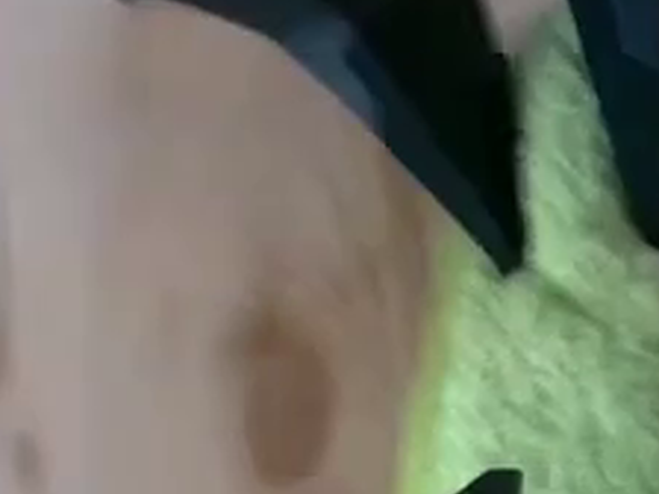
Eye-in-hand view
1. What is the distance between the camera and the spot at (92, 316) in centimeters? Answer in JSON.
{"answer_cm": 19.0}
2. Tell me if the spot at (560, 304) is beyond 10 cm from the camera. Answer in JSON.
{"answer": true}
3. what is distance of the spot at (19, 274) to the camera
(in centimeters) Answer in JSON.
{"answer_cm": 19.7}
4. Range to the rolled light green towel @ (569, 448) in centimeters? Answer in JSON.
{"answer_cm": 12.6}
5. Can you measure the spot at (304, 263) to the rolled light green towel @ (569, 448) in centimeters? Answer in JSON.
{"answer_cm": 7.2}
